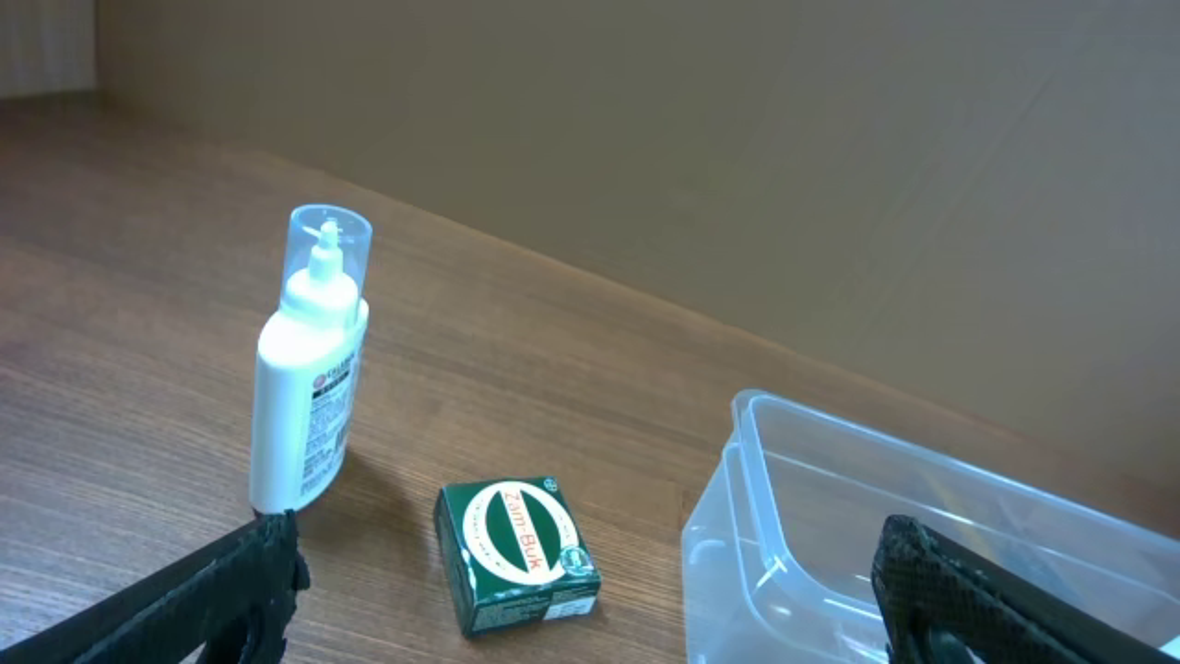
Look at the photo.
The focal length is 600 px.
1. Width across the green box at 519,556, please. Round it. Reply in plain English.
About 6 centimeters, judging by the image.
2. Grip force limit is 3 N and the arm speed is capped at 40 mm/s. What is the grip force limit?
The grip force limit is 3 N.
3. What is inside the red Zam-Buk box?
The Zam-Buk box is green, not red, and its contents can't be seen.
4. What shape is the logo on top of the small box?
Round, like a ring
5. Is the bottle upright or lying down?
The bottle is standing upright.
